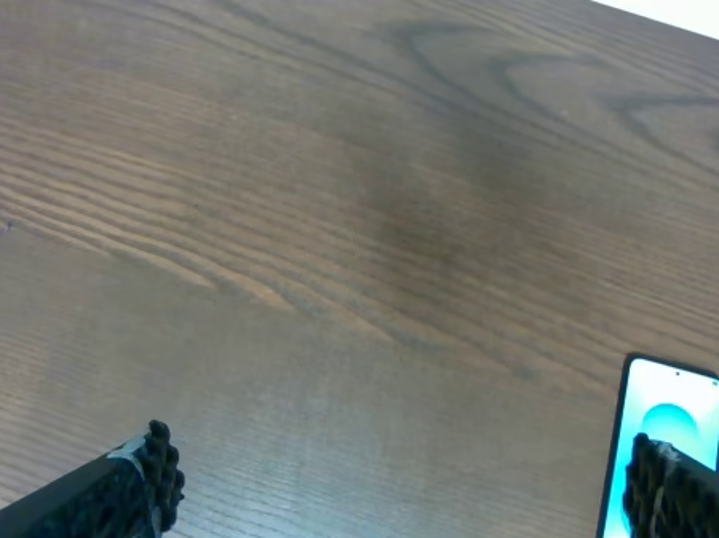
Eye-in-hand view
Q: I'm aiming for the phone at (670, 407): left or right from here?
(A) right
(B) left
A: A
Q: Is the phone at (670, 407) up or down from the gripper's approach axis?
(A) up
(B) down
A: B
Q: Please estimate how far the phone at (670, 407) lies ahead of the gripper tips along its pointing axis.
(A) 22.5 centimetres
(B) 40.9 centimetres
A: A
